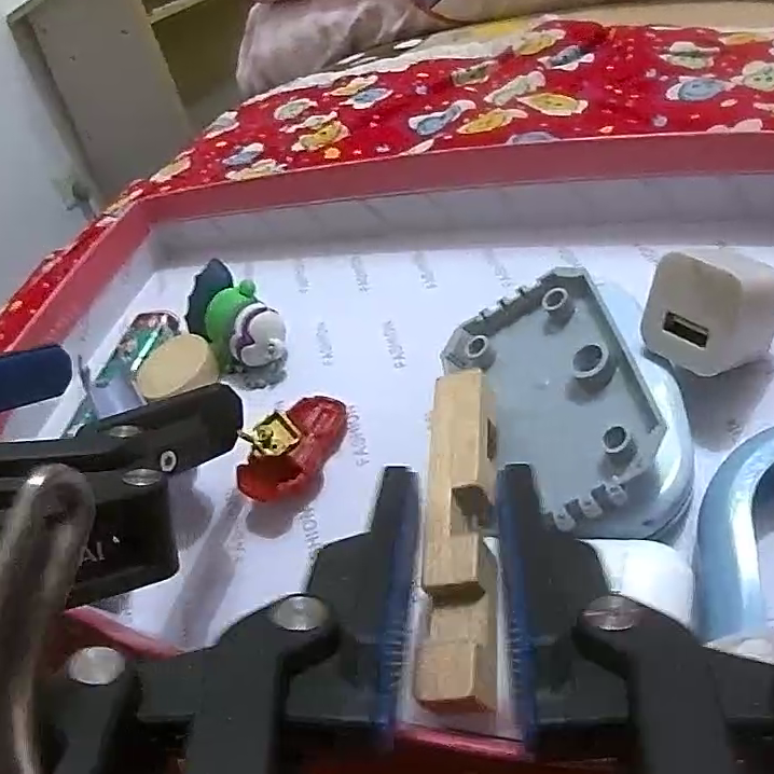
Query: teleop here, will the red toy fit between the pads at 1.2 centimeters open?
Result: nope
Query: Tell me the distance from the viewpoint to the red toy. (in cm) No need to be exact. Leave out the unit.
Result: 17
